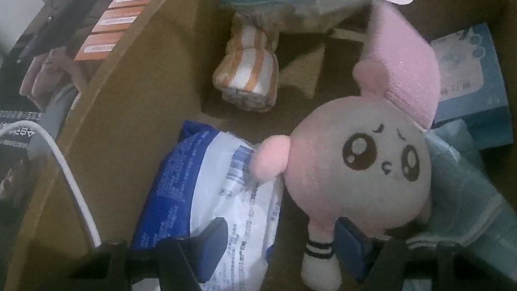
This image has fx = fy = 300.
To guide a person at the camera from the white-and-teal packet at 290,1 to the blue-white pack, do I say go right or left?

left

From the camera's perspective, is 'to the left of the white-and-teal packet at 290,1' a wrong description of where the blue-white pack is?

no

